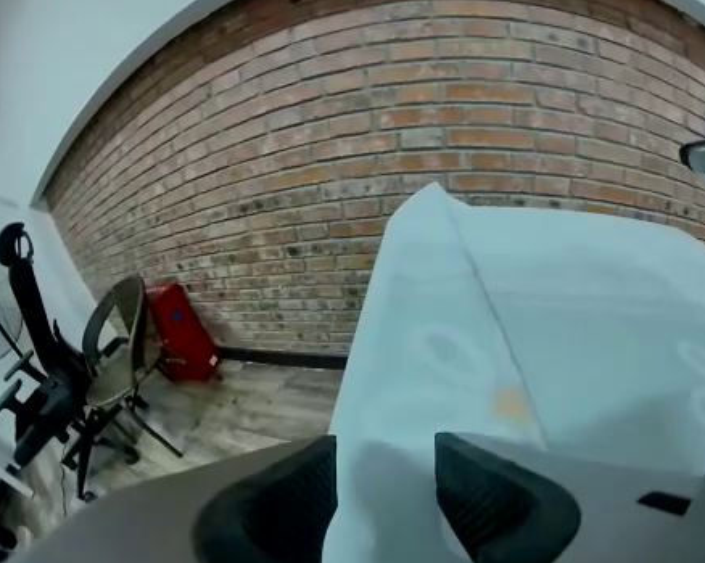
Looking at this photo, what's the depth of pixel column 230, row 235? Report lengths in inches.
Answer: 35.1 inches.
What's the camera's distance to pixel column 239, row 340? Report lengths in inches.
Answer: 48.1 inches.
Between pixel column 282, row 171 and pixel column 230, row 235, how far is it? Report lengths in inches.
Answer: 13.2 inches.
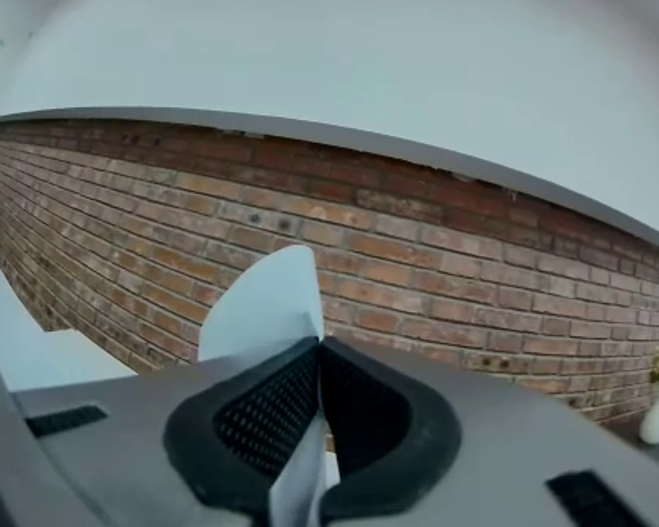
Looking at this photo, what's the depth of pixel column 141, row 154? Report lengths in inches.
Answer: 25.4 inches.
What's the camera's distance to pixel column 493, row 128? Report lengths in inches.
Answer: 17.0 inches.
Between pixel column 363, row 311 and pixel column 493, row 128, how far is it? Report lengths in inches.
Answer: 20.8 inches.
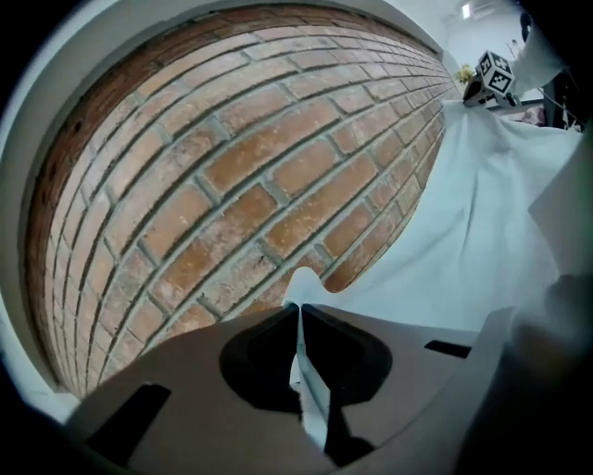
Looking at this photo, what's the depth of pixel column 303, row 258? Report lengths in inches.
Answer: 7.9 inches.
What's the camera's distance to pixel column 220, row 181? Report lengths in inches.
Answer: 6.0 inches.
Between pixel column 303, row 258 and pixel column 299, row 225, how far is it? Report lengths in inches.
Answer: 1.9 inches.
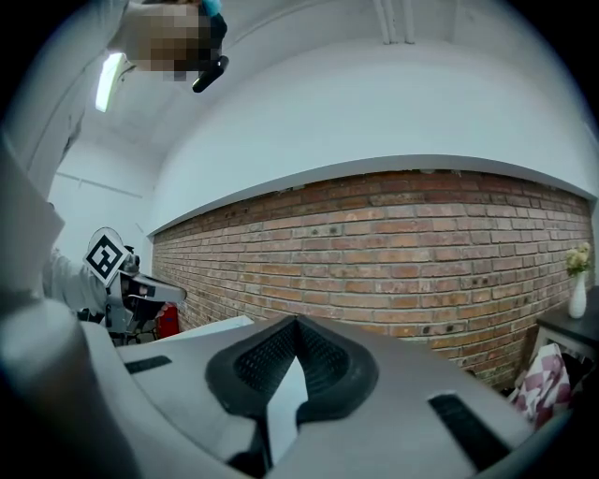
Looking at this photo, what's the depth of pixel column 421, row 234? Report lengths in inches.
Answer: 17.4 inches.
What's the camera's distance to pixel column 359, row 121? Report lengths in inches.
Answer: 17.1 inches.
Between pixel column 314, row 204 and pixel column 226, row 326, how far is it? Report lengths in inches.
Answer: 28.0 inches.
